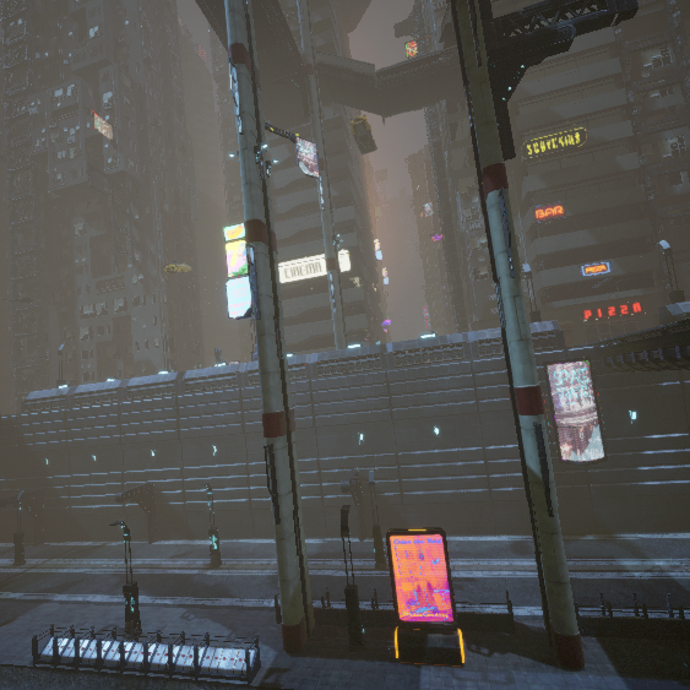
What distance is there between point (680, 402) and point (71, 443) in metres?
47.3

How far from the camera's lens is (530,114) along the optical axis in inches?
1497

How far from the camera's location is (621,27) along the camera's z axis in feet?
124

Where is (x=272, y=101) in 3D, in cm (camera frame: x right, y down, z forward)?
(-756, -2511, 4091)

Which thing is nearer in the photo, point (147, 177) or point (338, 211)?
point (338, 211)

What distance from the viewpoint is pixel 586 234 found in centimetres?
3601

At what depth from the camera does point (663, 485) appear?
24783 millimetres

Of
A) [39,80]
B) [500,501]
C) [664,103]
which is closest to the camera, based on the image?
[500,501]

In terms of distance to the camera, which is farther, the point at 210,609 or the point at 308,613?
the point at 210,609

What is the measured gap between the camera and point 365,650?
16.1 m

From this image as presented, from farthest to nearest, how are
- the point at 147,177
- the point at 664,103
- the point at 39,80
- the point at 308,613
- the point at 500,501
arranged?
the point at 39,80
the point at 147,177
the point at 664,103
the point at 500,501
the point at 308,613

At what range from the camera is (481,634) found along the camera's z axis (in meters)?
16.5

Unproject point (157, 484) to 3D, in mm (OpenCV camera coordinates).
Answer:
(-16027, 11932, 32452)

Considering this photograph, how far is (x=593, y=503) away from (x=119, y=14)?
8134 cm

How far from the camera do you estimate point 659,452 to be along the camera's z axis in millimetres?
24991

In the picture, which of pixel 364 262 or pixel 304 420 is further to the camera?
pixel 364 262

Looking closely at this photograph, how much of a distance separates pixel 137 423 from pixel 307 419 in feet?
51.1

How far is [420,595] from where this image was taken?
20.0 metres

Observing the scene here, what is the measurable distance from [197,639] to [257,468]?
13.4 meters

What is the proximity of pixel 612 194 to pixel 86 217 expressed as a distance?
63045mm

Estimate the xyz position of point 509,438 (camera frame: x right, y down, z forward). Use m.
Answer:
(11.15, 6.40, 27.11)

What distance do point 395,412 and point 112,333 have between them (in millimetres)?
42586

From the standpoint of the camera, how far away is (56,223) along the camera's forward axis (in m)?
55.6
